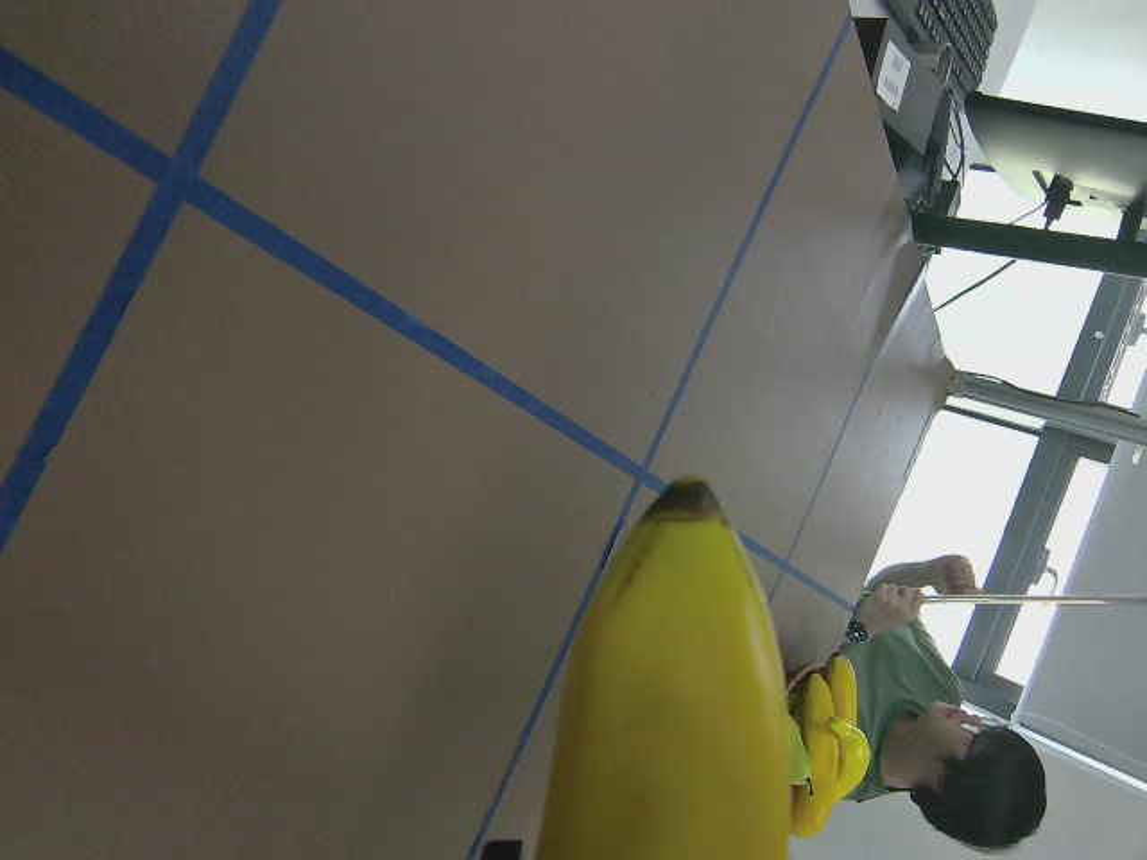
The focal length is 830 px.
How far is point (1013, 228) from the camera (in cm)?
104.5
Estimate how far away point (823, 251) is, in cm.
75.1
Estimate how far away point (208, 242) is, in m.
0.302
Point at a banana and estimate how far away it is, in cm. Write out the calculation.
Pixel: (671, 748)
Opposite edges: (565, 669), (782, 669)
Span in the image = 782 - 565 = 217 px
Real span: about 3.6 cm
Depth = focal length * real span / span in the image = 830 * 3.6 / 217 = 13.8 cm
